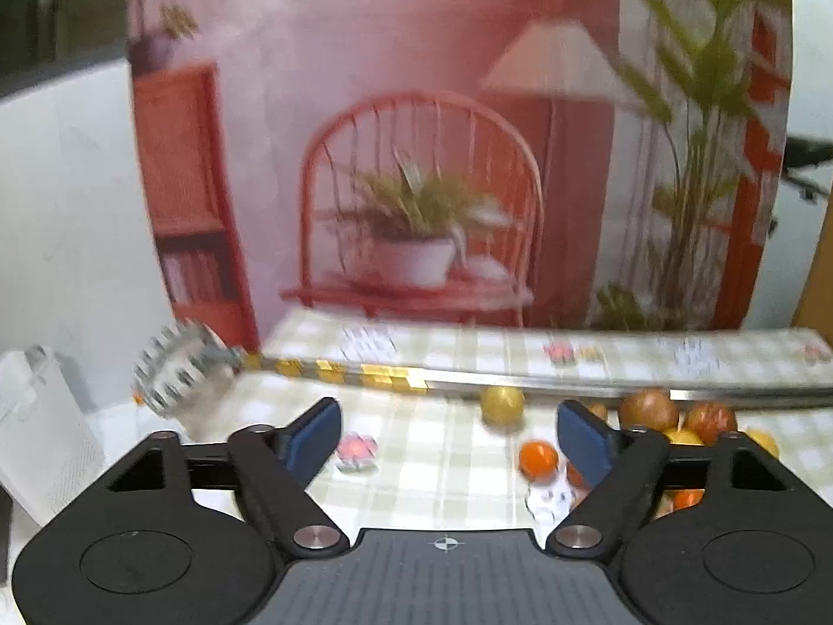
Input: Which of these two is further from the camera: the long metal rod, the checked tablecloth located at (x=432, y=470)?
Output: The long metal rod, it's more distant.
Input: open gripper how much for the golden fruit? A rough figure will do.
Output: About 44mm across.
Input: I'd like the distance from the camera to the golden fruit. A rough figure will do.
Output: It's roughly 430mm from the lens.
